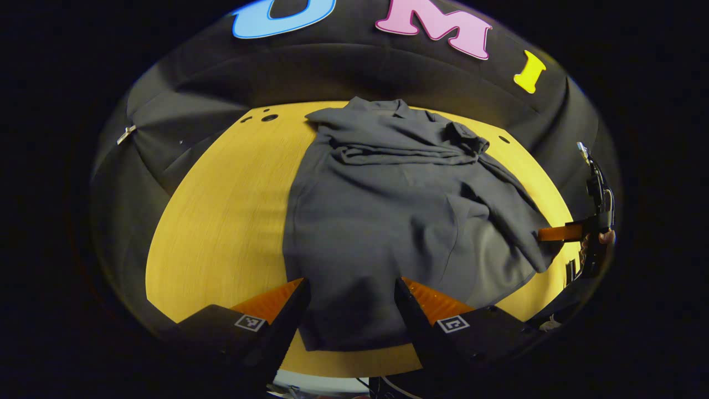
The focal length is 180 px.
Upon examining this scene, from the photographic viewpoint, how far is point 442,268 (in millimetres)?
174

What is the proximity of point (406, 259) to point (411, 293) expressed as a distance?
0.079 meters

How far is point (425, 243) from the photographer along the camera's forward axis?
7.72 inches

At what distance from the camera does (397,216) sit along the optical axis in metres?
0.226

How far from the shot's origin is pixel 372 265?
184 millimetres

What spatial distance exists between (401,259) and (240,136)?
502 millimetres

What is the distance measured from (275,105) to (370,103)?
34.2 centimetres

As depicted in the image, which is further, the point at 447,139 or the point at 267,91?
the point at 267,91

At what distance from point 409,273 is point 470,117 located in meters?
0.660

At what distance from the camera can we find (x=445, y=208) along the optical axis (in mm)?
226

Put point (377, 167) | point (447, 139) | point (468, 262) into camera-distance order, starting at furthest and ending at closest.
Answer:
point (447, 139), point (377, 167), point (468, 262)

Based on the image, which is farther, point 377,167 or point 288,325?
point 377,167

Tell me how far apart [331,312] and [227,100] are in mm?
751

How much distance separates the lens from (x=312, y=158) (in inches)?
11.53

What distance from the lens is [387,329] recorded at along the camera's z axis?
0.135 metres

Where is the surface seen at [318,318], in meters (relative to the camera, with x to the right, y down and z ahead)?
(-0.037, 0.134, 0.144)

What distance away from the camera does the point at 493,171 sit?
27.8 centimetres

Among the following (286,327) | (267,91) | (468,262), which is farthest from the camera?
(267,91)

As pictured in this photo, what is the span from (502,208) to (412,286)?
238mm

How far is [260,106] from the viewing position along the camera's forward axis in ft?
1.629

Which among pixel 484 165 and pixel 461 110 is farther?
pixel 461 110

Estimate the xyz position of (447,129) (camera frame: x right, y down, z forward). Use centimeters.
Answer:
(21.3, -19.2, 33.4)

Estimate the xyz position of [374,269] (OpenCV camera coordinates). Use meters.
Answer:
(0.022, 0.081, 0.181)
